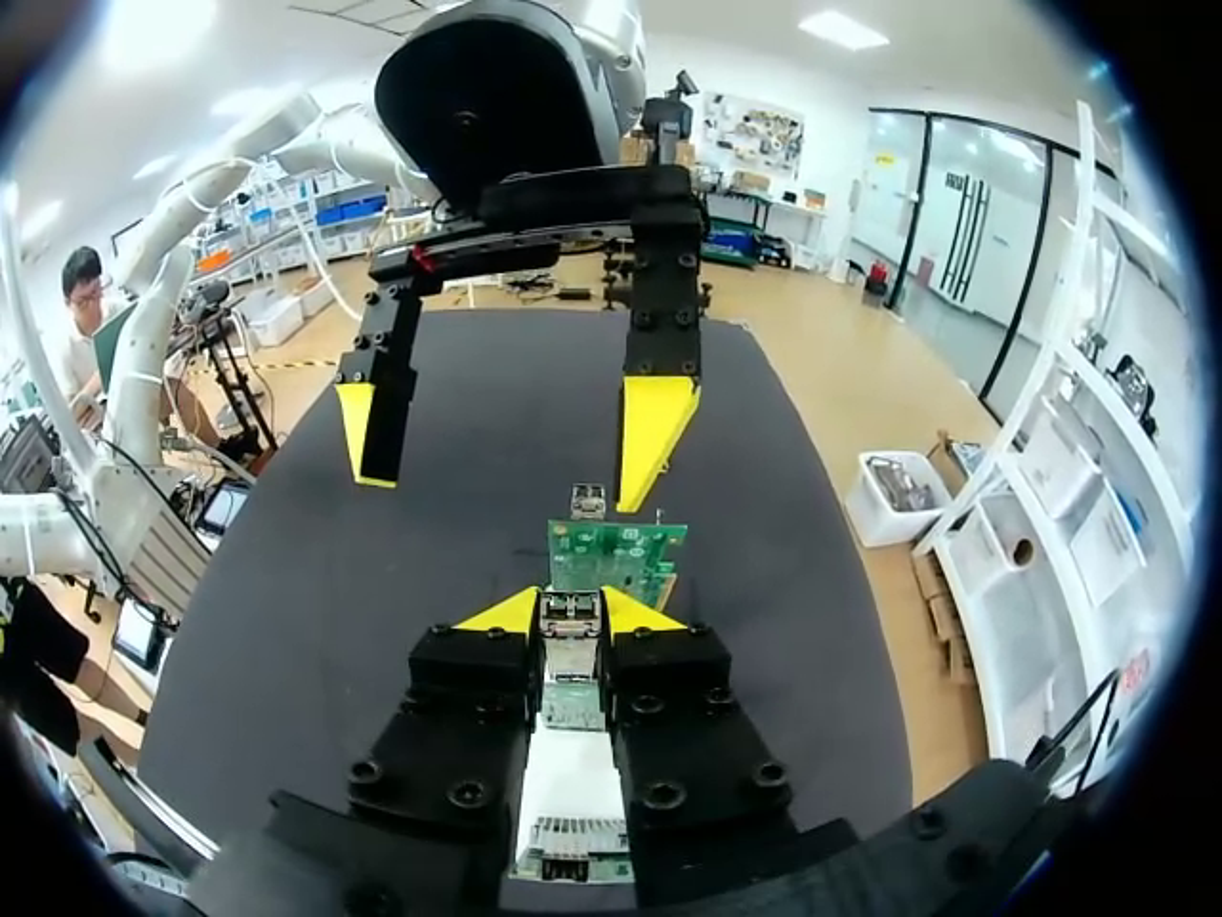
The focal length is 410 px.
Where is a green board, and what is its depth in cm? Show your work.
Location: (596, 554)
Opposite edges: (550, 559), (672, 566)
Span in pixels = √((672 - 550)² + (566 - 559)²) = 122 px
Physical span ≈ 6.4 cm
Distance from the camera = focal length · physical span / span in pixels = 410 · 6.4 / 122 = 21.5 cm
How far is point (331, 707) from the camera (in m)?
0.211
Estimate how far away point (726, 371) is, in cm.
56.2
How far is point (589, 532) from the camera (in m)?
0.186
